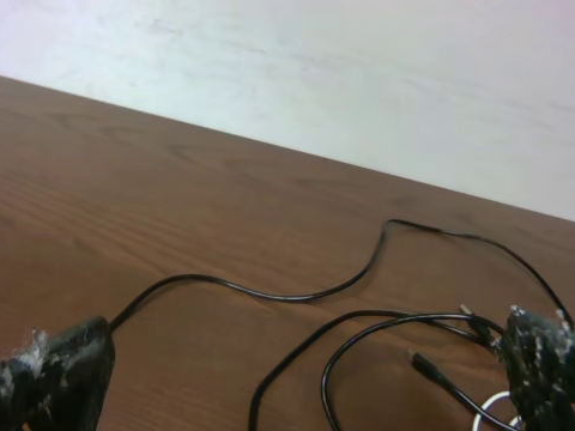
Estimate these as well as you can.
1. How much farther from the camera is pixel (67,84) than pixel (288,352) in mm? No need to be exact. Spell it out.
three hundred eighty-six millimetres
2. is pixel (139,284) closer than 200 millimetres to the camera
no
3. Is pixel (234,82) located more distant from the camera compared to pixel (413,70)?
yes
